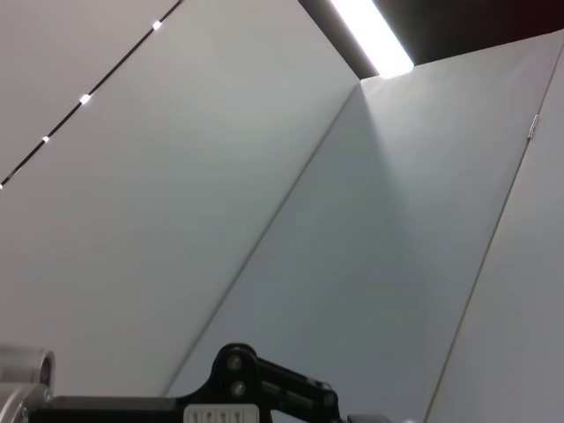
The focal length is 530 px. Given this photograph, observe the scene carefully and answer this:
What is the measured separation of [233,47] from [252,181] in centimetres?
22.7

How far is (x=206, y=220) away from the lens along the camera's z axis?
0.84 metres

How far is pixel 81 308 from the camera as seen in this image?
72.9cm

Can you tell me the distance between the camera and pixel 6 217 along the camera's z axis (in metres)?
0.69

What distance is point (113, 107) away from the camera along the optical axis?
777 mm

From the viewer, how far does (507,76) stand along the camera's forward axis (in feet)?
2.59

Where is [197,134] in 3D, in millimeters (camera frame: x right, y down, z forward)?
(-143, -125, 850)

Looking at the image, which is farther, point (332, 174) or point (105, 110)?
point (332, 174)

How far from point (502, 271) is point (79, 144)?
1.861ft

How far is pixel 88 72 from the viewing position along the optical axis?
0.76 metres

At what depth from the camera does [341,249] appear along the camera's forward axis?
751 mm

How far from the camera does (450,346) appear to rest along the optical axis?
54.7 centimetres

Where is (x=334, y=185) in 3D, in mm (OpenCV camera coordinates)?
(76, -45, 872)

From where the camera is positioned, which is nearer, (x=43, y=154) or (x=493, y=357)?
(x=493, y=357)

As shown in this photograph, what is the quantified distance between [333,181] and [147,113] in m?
0.31

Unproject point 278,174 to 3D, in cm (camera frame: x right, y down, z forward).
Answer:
(-1.6, -6.8, 93.4)

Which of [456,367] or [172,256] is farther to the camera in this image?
[172,256]

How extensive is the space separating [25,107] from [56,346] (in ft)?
1.04

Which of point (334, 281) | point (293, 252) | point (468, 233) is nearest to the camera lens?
point (468, 233)

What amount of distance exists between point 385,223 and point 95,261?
1.325 feet

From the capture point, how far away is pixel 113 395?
741mm

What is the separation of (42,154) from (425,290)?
0.52 metres

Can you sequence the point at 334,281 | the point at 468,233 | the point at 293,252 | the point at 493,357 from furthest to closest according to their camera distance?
the point at 293,252 > the point at 334,281 > the point at 468,233 > the point at 493,357
